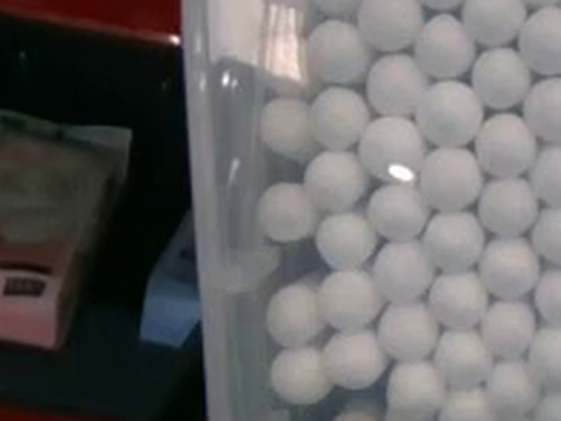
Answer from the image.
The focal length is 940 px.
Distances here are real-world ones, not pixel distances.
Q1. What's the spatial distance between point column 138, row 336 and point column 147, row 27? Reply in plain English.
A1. Straight line: 405 millimeters.

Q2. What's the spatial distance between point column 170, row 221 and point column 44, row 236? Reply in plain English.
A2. Straight line: 100 millimeters.

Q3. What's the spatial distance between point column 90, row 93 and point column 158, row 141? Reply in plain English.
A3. Straight line: 70 millimeters.

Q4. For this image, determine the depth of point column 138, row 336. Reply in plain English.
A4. Approximately 748 millimeters.

